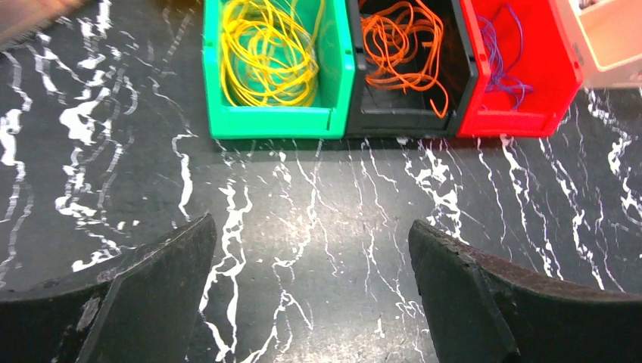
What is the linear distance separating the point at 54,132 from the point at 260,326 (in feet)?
0.819

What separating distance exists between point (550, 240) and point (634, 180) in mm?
163

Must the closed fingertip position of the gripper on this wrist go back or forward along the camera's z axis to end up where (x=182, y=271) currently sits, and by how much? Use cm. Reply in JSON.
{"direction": "back", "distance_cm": 3.8}

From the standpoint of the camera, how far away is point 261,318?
0.279m

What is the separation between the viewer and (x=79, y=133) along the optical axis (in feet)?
0.955

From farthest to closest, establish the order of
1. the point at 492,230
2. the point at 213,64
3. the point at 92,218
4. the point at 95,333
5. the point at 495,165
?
the point at 495,165
the point at 492,230
the point at 92,218
the point at 213,64
the point at 95,333

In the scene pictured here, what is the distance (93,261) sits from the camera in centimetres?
26.6

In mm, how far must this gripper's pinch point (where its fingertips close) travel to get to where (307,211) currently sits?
164

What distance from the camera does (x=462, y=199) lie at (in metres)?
0.349

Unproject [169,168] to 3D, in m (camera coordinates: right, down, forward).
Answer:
(-0.134, -0.015, 0.299)

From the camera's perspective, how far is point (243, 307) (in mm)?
279

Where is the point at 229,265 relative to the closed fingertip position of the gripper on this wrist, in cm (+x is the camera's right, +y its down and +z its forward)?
(-7.2, 5.3, 13.7)

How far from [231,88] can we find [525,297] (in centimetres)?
28.8

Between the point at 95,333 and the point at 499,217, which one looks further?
the point at 499,217

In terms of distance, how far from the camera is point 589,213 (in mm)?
378

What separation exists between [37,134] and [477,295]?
0.356 meters

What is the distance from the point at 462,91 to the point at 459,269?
260 millimetres

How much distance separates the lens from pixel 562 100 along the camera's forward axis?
336 millimetres

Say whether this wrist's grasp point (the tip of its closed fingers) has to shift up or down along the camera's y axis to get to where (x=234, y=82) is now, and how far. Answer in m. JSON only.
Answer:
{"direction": "up", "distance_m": 0.109}

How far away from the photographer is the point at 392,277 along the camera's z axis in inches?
12.26

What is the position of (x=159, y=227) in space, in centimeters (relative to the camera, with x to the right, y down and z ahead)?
(-13.5, 3.7, 28.3)

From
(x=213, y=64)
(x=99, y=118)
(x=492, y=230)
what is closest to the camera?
(x=213, y=64)

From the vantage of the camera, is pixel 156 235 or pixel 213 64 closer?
pixel 213 64

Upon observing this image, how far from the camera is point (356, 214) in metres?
0.321

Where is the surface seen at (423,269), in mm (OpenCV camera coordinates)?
(42, 33, 127)

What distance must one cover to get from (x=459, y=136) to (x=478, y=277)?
0.283 m

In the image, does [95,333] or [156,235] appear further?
[156,235]
